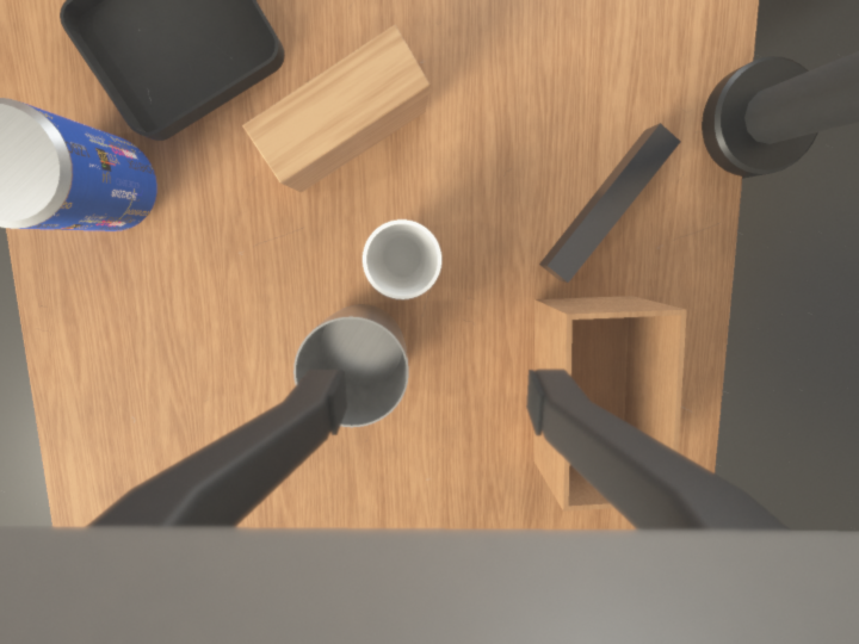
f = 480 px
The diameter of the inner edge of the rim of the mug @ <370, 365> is 7.5 centimetres.
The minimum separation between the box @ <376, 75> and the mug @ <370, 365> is 9.7 centimetres.
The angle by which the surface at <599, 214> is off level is 1°.
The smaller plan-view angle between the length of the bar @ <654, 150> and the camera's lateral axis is 53°.
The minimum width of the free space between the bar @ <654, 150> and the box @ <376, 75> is 15.2 centimetres.
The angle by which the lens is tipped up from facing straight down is 10°.
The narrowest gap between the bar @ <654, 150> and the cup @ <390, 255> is 9.4 centimetres.
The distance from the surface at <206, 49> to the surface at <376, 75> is 15.4 centimetres.
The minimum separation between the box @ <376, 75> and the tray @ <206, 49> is 4.3 centimetres.
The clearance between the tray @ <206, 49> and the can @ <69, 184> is 1.1 centimetres.
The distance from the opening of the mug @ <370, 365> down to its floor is 8.3 centimetres.
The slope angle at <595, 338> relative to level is 0°.
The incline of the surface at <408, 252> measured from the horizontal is 0°.
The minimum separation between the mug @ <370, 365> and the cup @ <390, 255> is 1.7 centimetres.
